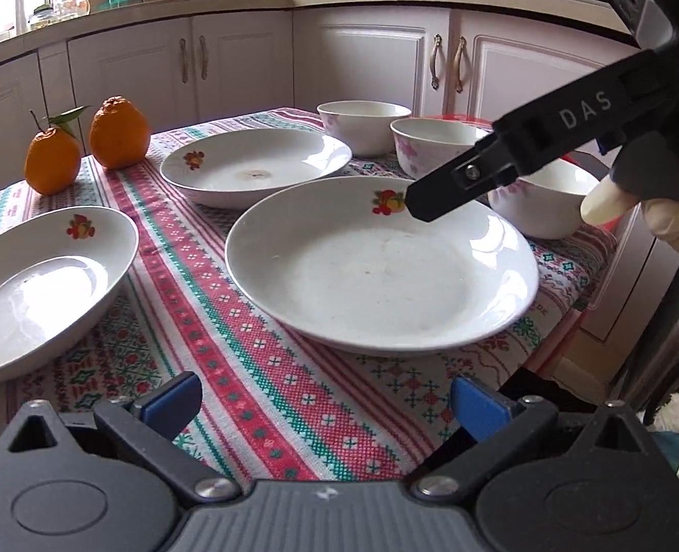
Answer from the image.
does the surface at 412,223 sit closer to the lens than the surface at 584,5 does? yes
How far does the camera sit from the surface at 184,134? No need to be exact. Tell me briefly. 533 millimeters from the camera.
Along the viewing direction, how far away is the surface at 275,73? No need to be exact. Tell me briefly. Close to 1190 millimeters.
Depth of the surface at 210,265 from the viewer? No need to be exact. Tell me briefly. Roughly 248 millimeters.
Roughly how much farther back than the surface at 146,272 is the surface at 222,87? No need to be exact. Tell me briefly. 850 millimeters.
